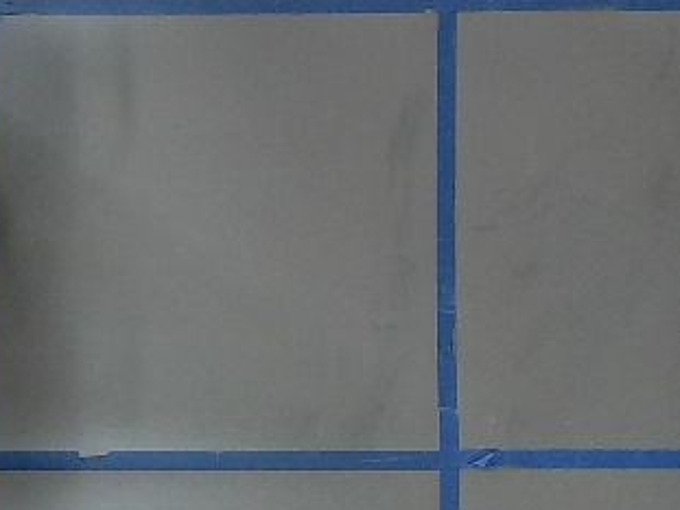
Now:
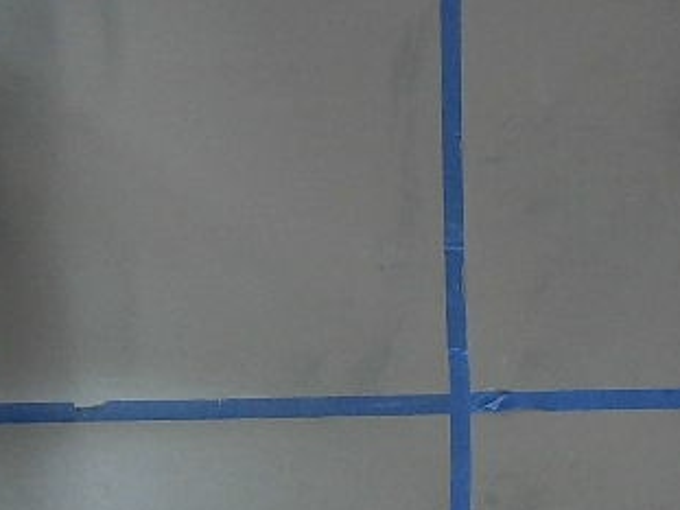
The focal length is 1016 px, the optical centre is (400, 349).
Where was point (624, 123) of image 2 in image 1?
[610, 195]
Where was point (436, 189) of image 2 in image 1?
[430, 254]
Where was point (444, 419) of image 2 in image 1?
[434, 474]
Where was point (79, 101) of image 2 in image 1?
[94, 166]
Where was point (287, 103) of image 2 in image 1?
[290, 171]
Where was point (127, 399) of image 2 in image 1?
[130, 450]
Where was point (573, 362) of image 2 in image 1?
[559, 422]
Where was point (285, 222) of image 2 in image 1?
[285, 283]
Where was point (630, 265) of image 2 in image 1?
[615, 331]
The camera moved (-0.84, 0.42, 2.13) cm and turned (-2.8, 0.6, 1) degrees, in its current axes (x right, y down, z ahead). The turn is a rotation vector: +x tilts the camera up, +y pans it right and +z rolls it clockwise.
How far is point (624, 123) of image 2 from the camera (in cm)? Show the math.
Match in image 1: (610, 195)
Lens distortion: small
Without the rotation = (610, 195) rotated by (2.8, -0.6, -1) degrees = (598, 141)
Disparity in x = 598 - 624 = -26 px
Pixels from centre = 598 - 400 = 198 px
Depth = (focal length * move right - pixels from centre * move ahead) / disparity = (1016 * (-0.84) - 198 * 2.13) / (-26) = (-853.44 - 421.74) / (-26) = -1275.18 / (-26) = 49.0 cm
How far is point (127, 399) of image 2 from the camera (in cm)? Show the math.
Match in image 1: (130, 450)
Lens distortion: small
Without the rotation = (130, 450) rotated by (2.8, -0.6, -1) degrees = (121, 405)
Disparity in x = 121 - 127 = -6 px, too small to triangulate
Depth ≈ 49.8 cm
